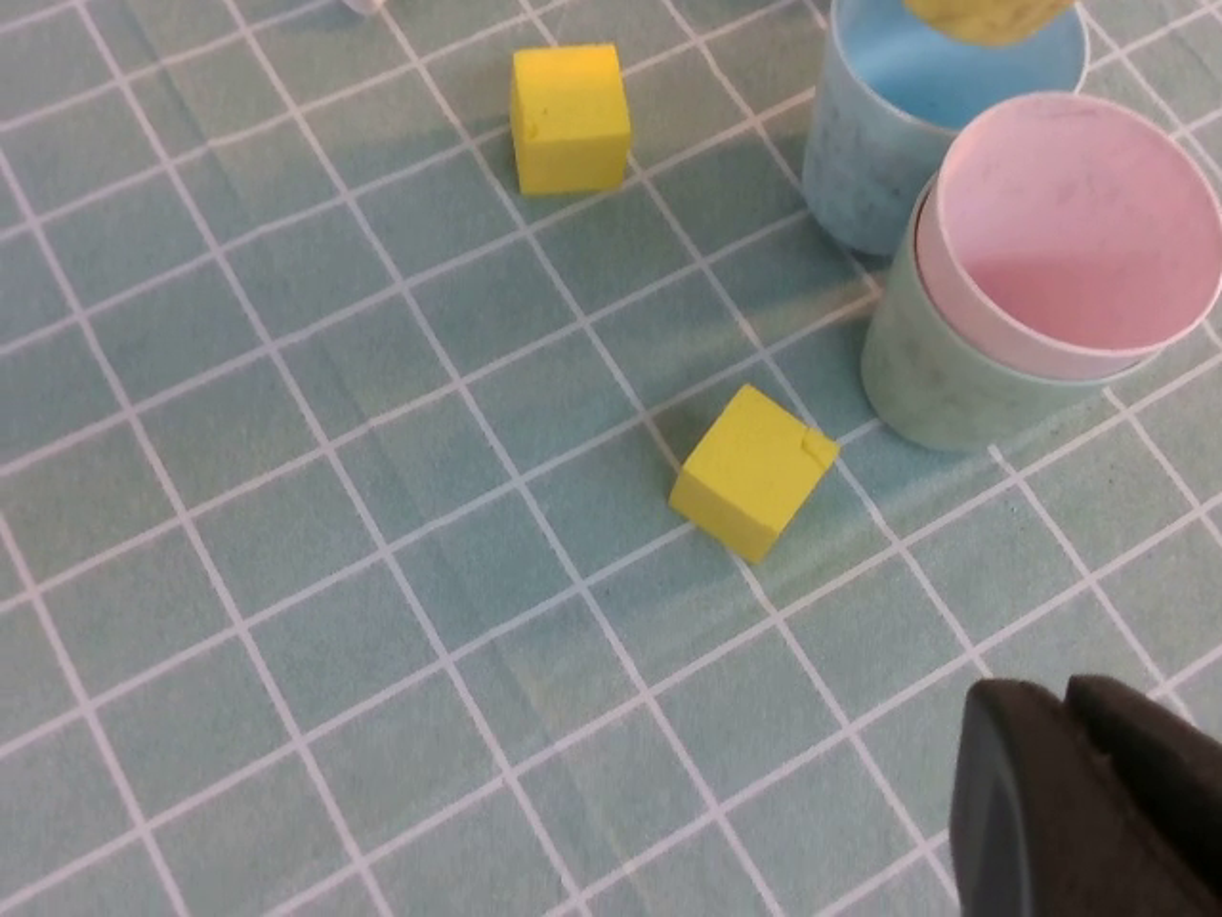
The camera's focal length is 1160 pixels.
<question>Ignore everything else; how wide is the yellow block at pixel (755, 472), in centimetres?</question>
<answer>That'd be about 3.5 cm.</answer>
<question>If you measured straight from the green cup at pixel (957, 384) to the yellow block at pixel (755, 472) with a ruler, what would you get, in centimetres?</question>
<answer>Estimated: 6.2 cm.</answer>
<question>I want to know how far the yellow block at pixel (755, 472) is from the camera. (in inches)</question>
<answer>About 13.4 in.</answer>
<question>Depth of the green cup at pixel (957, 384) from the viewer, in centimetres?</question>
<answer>The green cup at pixel (957, 384) sits about 32.5 cm away.</answer>
